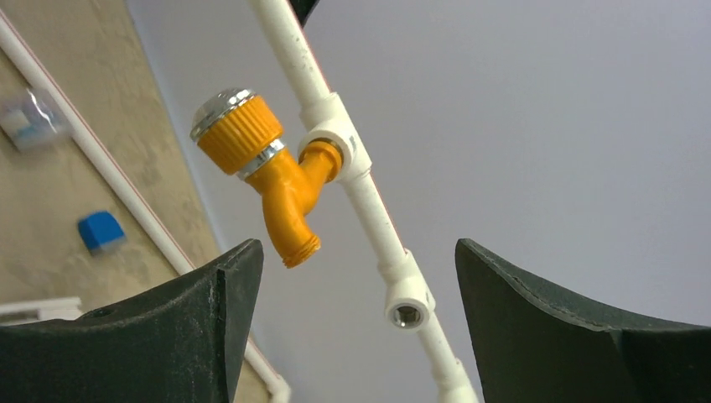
The distance from the camera to the surface at <107, 69> exceeds that to the surface at <248, 121> by 43.0 cm.
The image puts the bare socket at <407, 306> at a depth of 31.2 cm.
The camera sees the orange faucet at <268, 177> at a depth of 17.4 cm.
